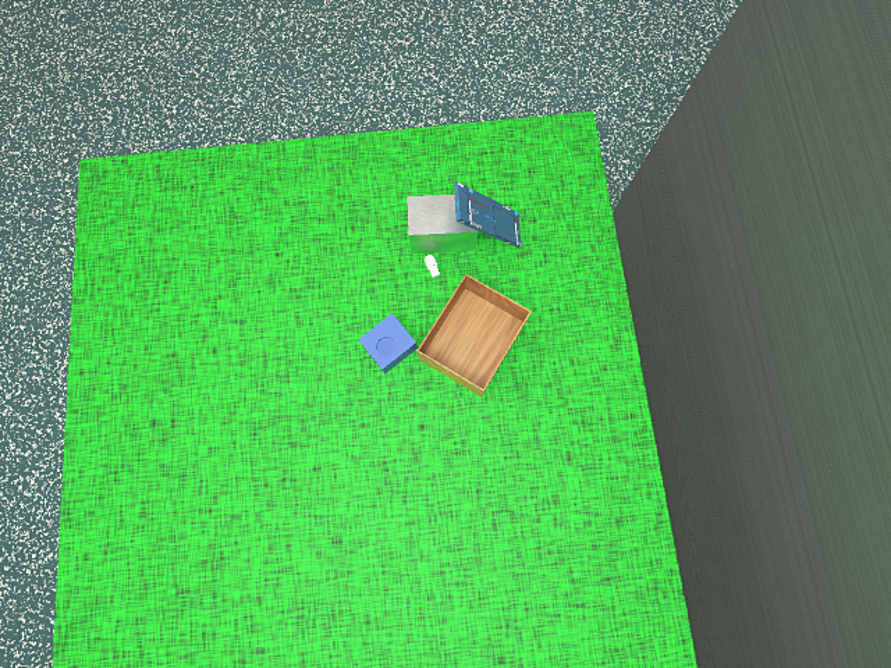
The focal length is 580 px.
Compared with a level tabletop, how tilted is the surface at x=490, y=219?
approx. 48 degrees

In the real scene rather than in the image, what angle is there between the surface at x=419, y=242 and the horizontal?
approx. 90 degrees

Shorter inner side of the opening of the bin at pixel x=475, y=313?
approx. 10.2 cm

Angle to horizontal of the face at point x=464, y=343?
approx. 0 degrees

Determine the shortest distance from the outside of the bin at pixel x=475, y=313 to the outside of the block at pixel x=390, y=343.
approx. 1.0 cm

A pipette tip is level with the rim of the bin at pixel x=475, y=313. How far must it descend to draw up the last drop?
approx. 5.7 cm

